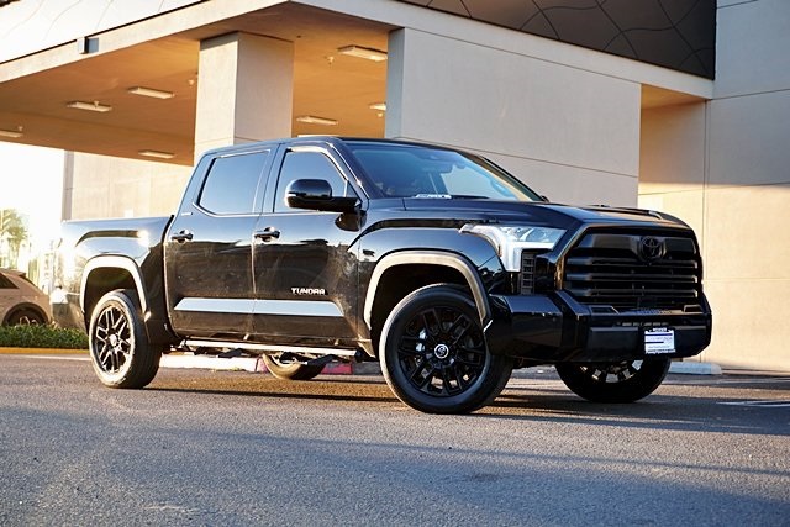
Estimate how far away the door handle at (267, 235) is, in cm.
958.8
